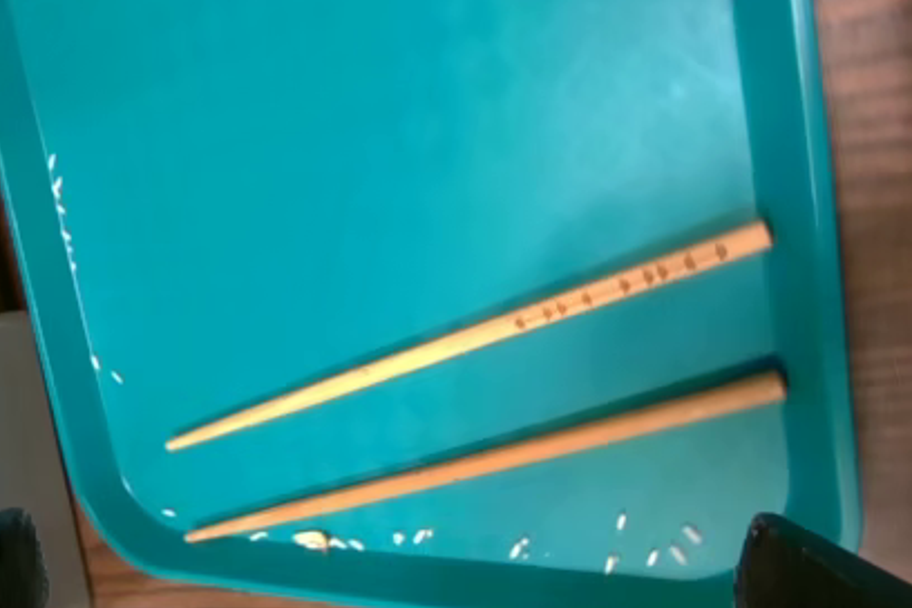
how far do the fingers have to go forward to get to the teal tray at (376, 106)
6.5 inches or so.
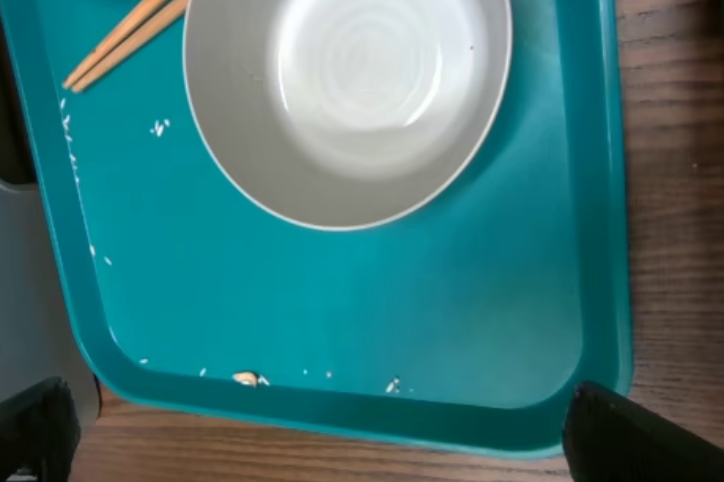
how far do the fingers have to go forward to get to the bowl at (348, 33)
6.0 inches or so.
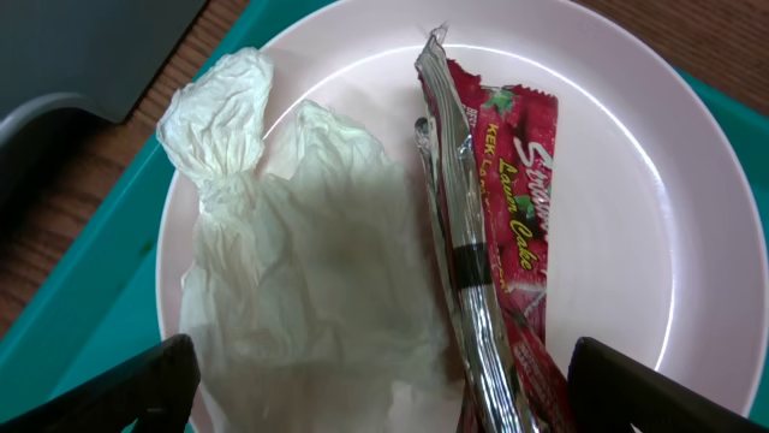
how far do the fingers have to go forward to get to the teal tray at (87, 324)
1.3 inches or so.
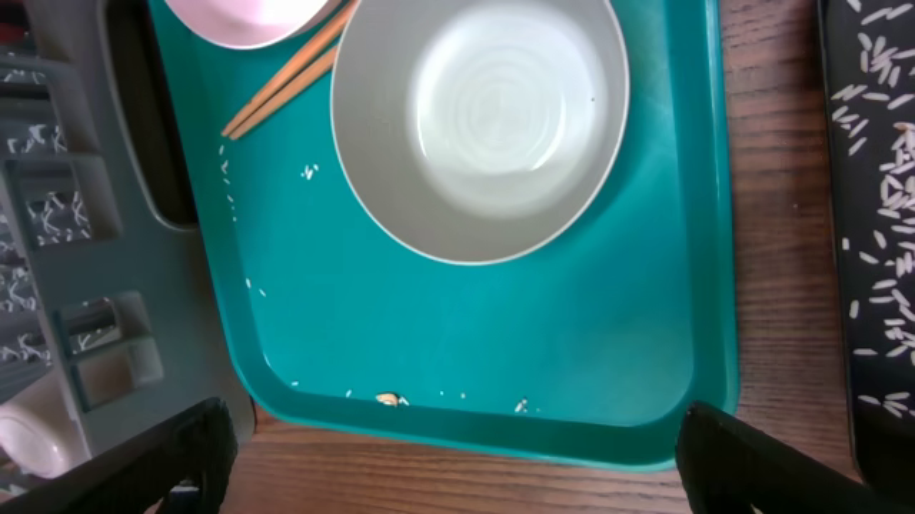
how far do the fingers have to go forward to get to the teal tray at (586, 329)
4.4 inches or so.
